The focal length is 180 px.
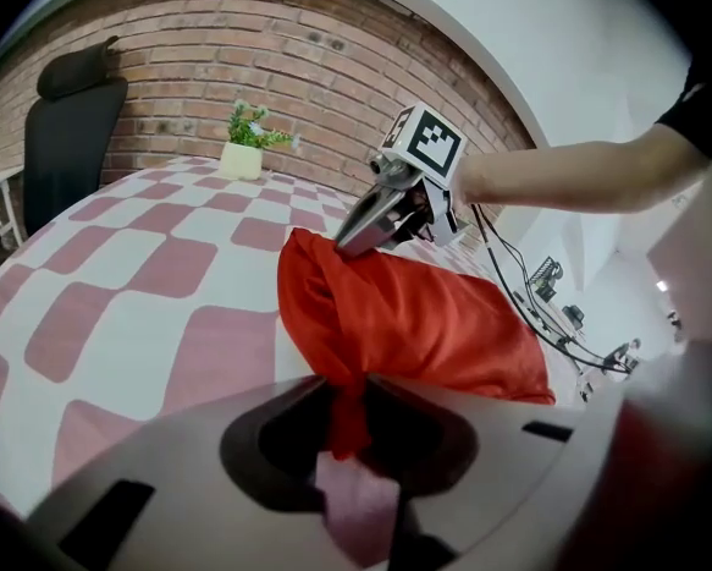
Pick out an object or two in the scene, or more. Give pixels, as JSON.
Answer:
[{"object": "black office chair", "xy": [70, 126]}]

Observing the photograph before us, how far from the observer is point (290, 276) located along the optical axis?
0.155m

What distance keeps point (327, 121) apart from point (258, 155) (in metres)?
0.270

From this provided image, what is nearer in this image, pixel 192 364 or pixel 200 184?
pixel 192 364

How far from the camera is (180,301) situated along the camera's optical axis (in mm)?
105

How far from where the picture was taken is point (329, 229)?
1.020 feet

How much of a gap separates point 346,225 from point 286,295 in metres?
0.132

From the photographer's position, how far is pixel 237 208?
24.2 cm

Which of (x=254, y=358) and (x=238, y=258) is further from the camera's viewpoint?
(x=238, y=258)

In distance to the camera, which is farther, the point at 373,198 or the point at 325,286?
the point at 373,198

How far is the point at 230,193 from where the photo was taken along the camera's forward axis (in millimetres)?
272

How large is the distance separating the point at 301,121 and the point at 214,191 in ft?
1.246

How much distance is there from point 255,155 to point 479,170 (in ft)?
1.436

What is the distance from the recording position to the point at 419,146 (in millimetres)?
149

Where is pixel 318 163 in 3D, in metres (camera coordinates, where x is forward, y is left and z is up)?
(0.532, 0.119, 0.402)

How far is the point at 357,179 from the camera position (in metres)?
0.602

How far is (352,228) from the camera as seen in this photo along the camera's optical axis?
0.213 metres

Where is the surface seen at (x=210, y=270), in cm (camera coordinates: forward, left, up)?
(13.9, 13.1, 1.4)
